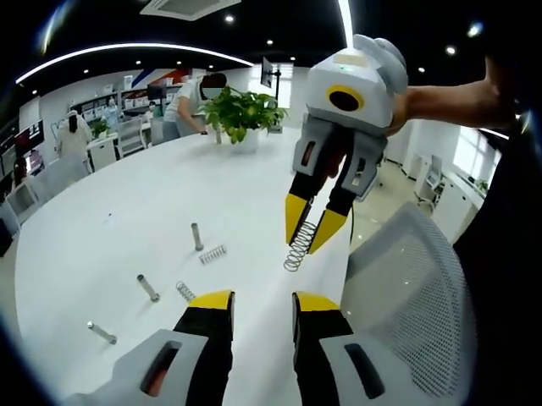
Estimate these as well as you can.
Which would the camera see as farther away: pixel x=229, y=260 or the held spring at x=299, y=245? Pixel x=229, y=260, it's more distant.
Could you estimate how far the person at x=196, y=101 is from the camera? Maybe 127.4cm.
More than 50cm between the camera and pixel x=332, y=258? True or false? False.
